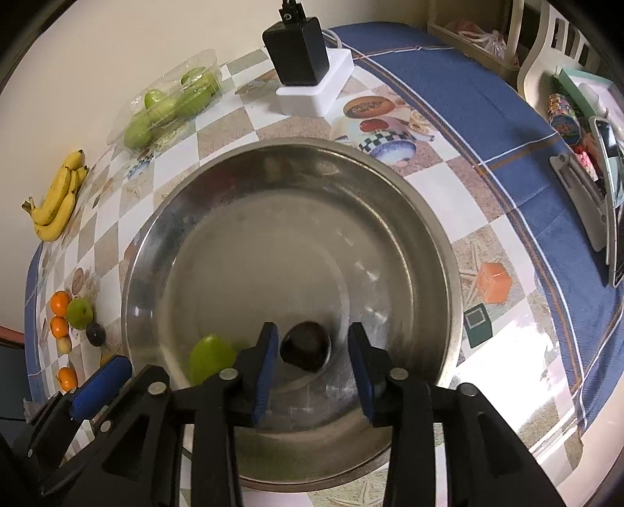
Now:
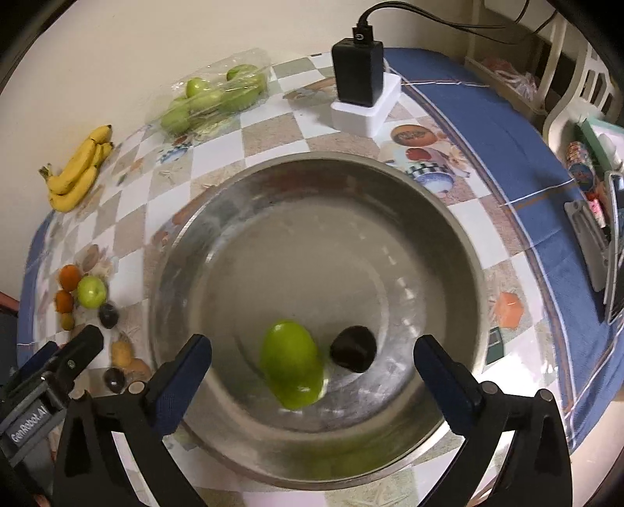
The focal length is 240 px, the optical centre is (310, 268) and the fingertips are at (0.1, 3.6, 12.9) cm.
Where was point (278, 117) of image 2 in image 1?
[231, 113]
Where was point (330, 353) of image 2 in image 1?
[280, 353]
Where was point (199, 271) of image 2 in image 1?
[162, 280]
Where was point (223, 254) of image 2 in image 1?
[183, 259]
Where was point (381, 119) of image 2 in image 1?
[332, 95]
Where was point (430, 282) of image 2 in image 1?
[393, 261]
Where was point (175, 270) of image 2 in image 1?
[140, 283]
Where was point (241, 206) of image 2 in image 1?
[193, 210]
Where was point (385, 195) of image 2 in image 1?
[331, 174]
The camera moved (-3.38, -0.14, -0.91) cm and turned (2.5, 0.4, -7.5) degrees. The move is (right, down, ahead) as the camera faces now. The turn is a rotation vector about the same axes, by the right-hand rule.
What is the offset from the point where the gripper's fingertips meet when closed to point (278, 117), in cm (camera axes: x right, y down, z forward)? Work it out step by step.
Same point in image 1: (231, 113)
Lens distortion: too large to triangulate
Depth by eye ≈ 24.7 cm
Right of the camera ≈ -3.9 cm
Down from the camera ≈ -18.3 cm
Offset = (right, down, depth) − fingertips = (-3.9, -18.3, 24.7) − (0.1, 3.6, 12.9) = (-4.0, -21.9, 11.8) cm
Would the fingertips close on that exact spot? no
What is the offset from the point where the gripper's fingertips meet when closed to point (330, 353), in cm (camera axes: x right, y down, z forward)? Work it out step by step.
Same point in image 1: (280, 353)
Lens distortion: small
With the camera's turn undone = (280, 353) rotated by (-2.5, -0.4, 7.5) degrees = (266, 360)
Parallax in x = 266 − 330 = -64 px
Pixels from centre = 266 − 310 = -44 px
Depth = (focal length × move right − pixels from centre × move ahead) ÷ parallax = (240 × (-3.38) − (-44) × (-0.91)) ÷ (-64) = (-811.2 − 40.04) ÷ (-64) = -851.24 ÷ (-64) = 13.3 cm
Right of the camera ≈ 1.2 cm
Down from the camera ≈ 5.0 cm
Offset = (right, down, depth) − fingertips = (1.2, 5.0, 13.3) − (0.1, 3.6, 12.9) = (1.1, 1.4, 0.4) cm
Would the fingertips close on that exact spot? maybe
